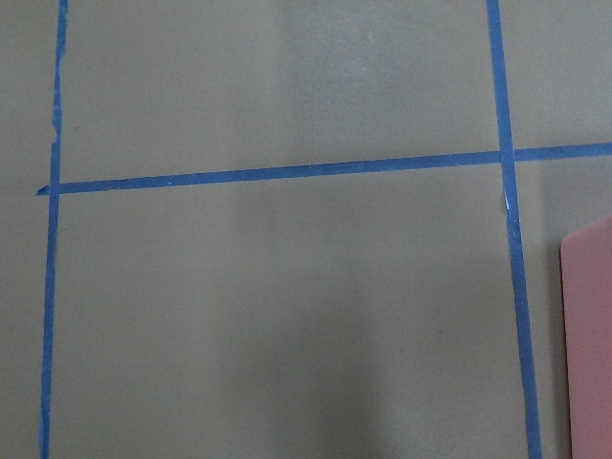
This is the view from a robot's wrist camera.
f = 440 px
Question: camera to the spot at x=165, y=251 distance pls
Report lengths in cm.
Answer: 39.3 centimeters.

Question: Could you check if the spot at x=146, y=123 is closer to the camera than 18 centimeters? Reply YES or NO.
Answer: NO.

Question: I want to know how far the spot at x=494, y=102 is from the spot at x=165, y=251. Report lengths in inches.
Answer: 12.2 inches.

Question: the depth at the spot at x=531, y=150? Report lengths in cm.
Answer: 36.1 centimeters.

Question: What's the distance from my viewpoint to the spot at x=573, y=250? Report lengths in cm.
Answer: 31.9 centimeters.

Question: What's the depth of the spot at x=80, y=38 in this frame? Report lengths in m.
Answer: 0.430 meters.

